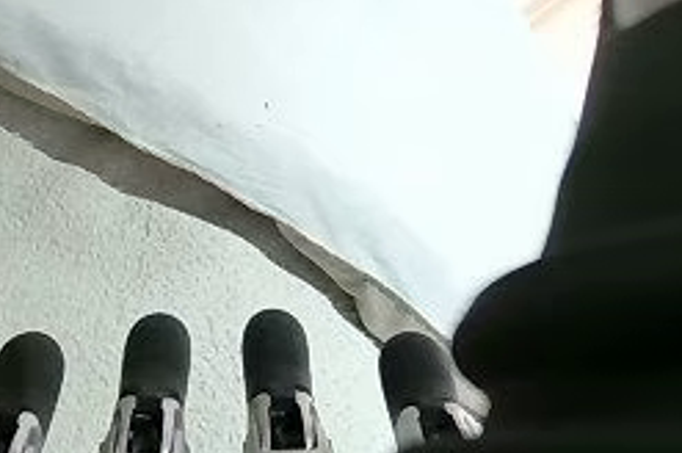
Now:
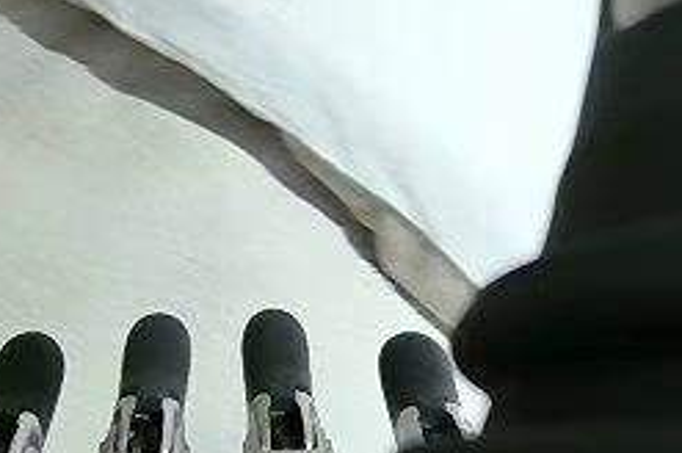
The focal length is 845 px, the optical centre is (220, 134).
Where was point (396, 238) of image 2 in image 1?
[376, 303]
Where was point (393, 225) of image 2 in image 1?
[373, 292]
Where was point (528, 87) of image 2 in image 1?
[451, 151]
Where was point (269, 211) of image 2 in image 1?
[272, 291]
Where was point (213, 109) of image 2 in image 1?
[214, 205]
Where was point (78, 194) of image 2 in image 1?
[108, 294]
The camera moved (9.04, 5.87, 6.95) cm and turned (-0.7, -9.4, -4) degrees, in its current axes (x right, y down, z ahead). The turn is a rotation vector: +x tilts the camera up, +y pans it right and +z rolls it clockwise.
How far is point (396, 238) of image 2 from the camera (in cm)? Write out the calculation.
Match in image 1: (376, 303)
Lens distortion: small
Corrected for the turn = (376, 303) rotated by (0.7, 9.4, 4) degrees = (512, 315)
Shift in x = 512 - 396 = 116 px
Pixels from centre = 512 - 220 = 292 px
Depth = (focal length × move right - pixels from centre × move ahead) / shift = (845 × 9.04 - 292 × 6.95) / 116 = (7638.8 - 2029.4) / 116 = 5609.4 / 116 = 48.4 cm
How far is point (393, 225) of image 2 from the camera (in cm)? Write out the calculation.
Match in image 1: (373, 292)
Lens distortion: small
Corrected for the turn = (373, 292) rotated by (0.7, 9.4, 4) degrees = (509, 304)
Shift in x = 509 - 393 = 116 px
Pixels from centre = 509 - 220 = 289 px
Depth = (focal length × move right - pixels from centre × move ahead) / shift = (845 × 9.04 - 289 × 6.95) / 116 = (7638.8 - 2008.55) / 116 = 5630.25 / 116 = 48.5 cm
